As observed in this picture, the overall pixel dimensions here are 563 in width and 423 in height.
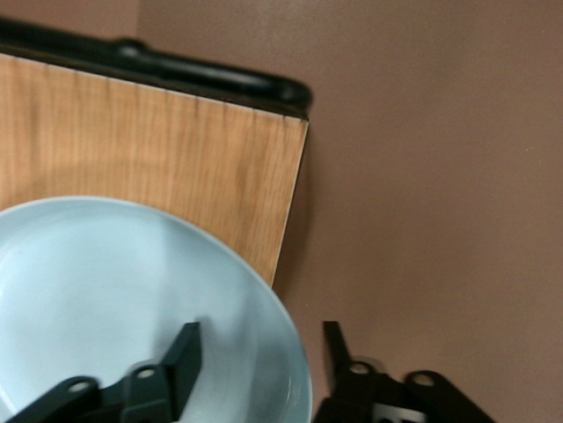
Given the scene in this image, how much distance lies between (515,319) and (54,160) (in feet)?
1.30

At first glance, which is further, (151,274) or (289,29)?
(289,29)

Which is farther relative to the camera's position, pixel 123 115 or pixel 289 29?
pixel 289 29

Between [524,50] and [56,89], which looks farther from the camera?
[524,50]

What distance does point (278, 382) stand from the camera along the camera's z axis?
16.4cm

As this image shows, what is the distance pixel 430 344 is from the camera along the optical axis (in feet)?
1.12

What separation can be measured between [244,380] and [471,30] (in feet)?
0.98

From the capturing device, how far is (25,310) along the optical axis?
0.16m

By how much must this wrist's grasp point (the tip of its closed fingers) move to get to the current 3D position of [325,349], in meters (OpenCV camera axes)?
(0.028, -0.004, -0.024)

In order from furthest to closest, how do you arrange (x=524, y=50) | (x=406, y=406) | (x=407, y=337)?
(x=407, y=337) > (x=524, y=50) > (x=406, y=406)

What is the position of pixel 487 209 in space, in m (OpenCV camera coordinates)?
(0.183, -0.003, 0.304)

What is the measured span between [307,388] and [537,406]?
1.130ft

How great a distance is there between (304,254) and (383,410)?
222 mm

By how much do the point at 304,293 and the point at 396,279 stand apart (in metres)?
0.09

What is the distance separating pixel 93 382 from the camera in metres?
0.11

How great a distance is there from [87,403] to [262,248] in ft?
0.27

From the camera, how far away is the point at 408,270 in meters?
0.32

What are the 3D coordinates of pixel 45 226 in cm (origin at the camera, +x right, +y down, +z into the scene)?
(-10.4, 0.6, 14.8)

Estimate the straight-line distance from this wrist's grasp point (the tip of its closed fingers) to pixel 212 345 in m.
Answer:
0.02

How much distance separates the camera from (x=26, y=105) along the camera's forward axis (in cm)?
13.9

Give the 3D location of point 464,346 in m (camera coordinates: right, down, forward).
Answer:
(0.183, 0.135, 0.341)

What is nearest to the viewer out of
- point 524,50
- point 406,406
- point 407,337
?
point 406,406

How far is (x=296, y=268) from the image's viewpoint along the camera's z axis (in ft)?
1.07

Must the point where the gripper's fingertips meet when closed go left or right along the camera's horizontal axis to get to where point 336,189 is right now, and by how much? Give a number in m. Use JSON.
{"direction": "right", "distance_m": 0.058}

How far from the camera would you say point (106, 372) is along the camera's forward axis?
0.551ft

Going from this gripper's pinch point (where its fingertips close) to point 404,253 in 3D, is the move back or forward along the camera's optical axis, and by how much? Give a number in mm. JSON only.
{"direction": "forward", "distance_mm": 156}

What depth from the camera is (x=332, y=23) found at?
0.27 meters
